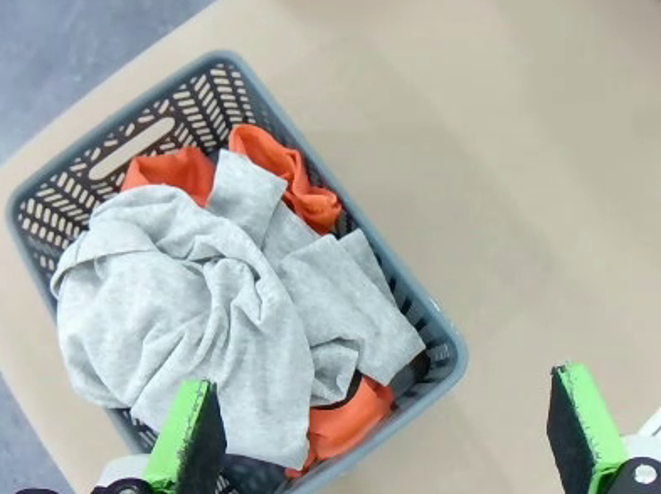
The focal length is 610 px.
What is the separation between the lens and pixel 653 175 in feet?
1.74

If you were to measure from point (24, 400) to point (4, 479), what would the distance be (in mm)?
1108

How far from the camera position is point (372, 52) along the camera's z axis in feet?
1.90

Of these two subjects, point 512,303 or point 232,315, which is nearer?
point 232,315

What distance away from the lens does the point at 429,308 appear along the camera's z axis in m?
0.39

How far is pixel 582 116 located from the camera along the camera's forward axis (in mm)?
549

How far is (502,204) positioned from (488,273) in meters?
0.07

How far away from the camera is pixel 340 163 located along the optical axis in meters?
0.56

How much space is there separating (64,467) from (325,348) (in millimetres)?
300

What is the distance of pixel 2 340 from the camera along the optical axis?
0.54m

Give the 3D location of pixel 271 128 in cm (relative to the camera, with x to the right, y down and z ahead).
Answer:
(-4.7, -9.3, 47.4)

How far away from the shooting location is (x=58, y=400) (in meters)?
0.52

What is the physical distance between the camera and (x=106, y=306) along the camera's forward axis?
360mm

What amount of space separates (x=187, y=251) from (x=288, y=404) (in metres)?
0.12

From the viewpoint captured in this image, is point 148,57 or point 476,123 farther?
point 148,57

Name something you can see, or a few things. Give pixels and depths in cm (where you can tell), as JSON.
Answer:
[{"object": "orange-red shirt", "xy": [274, 167]}, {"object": "light grey sweatshirt", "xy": [204, 318], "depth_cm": 35.7}]

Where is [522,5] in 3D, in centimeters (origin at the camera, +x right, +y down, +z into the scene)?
(20.0, -25.1, 58.2)

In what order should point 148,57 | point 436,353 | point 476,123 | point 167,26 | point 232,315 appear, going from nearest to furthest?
point 232,315, point 436,353, point 476,123, point 148,57, point 167,26
